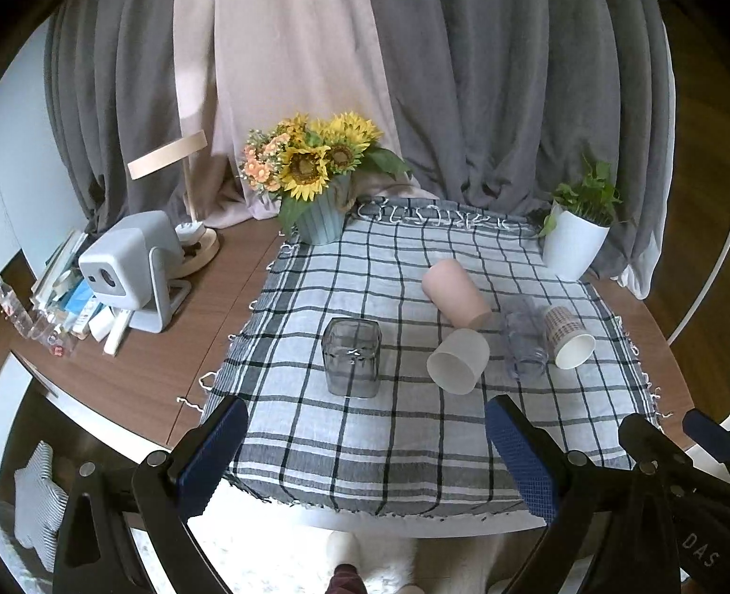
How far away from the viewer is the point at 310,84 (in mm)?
493

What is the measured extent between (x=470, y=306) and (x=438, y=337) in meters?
0.066

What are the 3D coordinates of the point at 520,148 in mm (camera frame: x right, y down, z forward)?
(318, -311, 481)

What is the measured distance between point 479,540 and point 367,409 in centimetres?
86.8

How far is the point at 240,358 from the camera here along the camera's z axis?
0.389m

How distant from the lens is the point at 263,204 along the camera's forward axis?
70.9 cm

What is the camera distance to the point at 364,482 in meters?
0.263

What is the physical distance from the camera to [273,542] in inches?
26.16

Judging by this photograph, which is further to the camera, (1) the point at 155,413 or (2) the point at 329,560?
(2) the point at 329,560

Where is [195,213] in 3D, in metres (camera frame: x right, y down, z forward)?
(-0.435, -0.221, 0.636)

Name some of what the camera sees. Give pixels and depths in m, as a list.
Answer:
- checked cloth (398,438): 0.302 m

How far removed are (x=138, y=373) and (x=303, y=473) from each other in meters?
0.327

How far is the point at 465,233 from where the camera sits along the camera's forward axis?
2.109ft

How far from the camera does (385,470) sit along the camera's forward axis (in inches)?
10.77

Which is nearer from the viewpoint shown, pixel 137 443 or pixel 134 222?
pixel 137 443

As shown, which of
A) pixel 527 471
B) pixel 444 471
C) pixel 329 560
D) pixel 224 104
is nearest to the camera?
pixel 527 471

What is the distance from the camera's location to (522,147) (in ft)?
1.572

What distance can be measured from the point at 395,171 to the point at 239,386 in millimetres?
484
